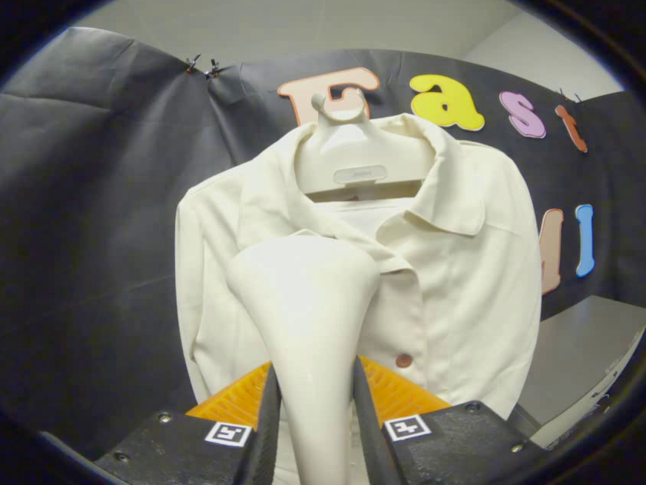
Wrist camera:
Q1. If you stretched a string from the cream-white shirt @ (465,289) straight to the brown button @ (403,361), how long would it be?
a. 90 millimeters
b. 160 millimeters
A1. a.

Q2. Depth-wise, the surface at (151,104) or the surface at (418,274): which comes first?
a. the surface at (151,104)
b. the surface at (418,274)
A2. b.

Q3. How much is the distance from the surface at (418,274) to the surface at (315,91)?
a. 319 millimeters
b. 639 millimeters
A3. b.

